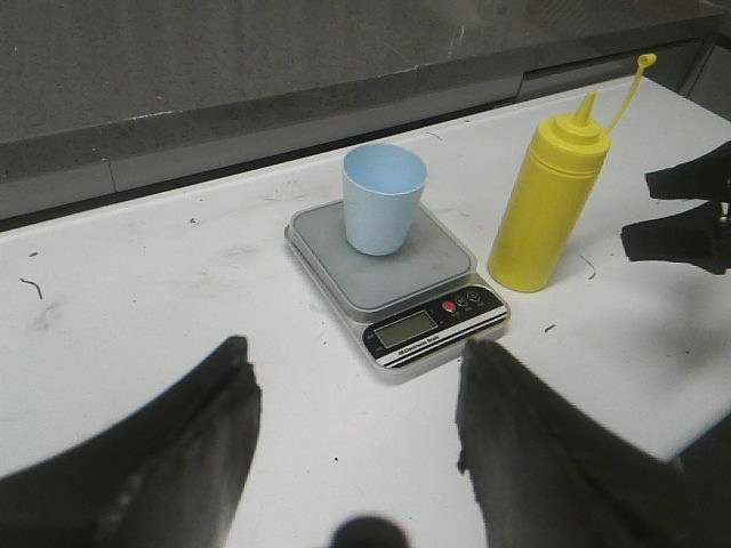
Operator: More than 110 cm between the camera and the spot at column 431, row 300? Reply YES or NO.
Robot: NO
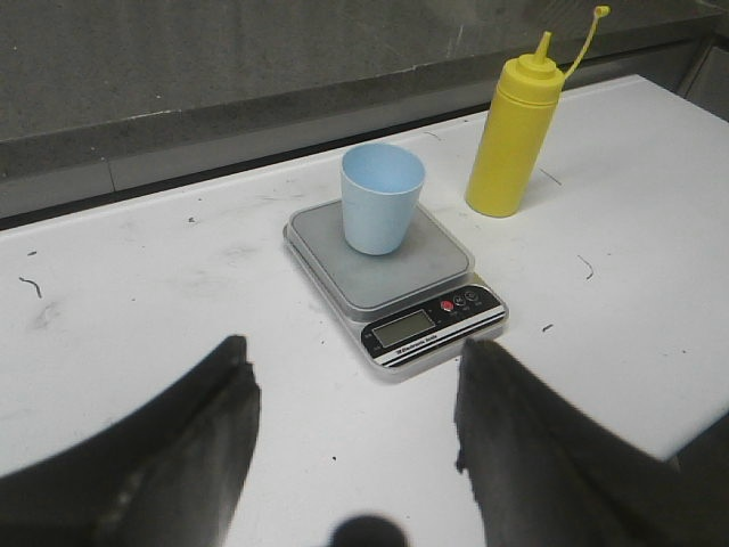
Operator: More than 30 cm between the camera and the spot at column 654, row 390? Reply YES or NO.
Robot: YES
